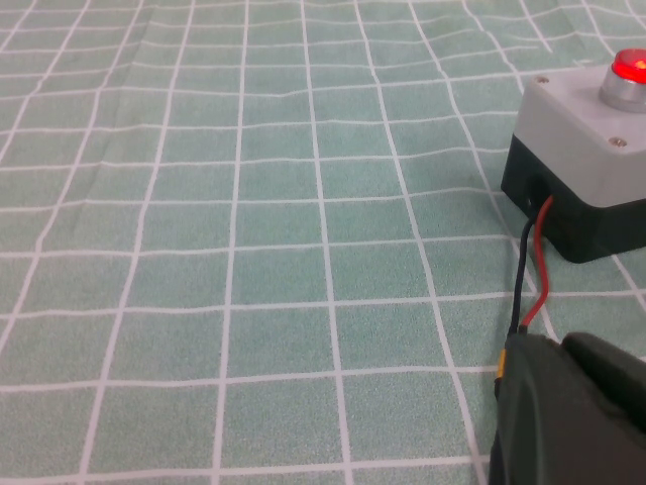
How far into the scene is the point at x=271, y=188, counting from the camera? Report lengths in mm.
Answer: 346mm
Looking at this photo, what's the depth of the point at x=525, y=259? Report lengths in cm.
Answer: 28.6cm
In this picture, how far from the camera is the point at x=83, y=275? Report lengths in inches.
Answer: 12.1in
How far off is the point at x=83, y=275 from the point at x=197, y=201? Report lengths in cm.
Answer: 7.2cm
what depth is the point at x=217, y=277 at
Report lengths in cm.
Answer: 29.7cm
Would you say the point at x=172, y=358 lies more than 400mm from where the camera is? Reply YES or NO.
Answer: NO
